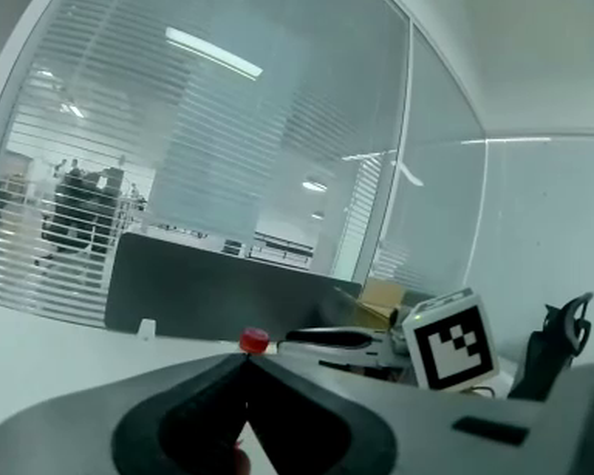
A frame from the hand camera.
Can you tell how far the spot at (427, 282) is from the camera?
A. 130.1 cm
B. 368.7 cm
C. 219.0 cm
A
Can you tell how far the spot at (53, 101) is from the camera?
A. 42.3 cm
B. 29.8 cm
B
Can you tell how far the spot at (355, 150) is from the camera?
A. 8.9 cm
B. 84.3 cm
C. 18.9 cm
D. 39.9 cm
B
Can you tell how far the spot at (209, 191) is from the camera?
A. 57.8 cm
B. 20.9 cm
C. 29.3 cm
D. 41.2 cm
A
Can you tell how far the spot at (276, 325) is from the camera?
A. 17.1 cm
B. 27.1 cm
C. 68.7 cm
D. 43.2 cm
C
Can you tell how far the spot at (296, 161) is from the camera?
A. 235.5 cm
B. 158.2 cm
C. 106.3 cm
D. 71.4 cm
D
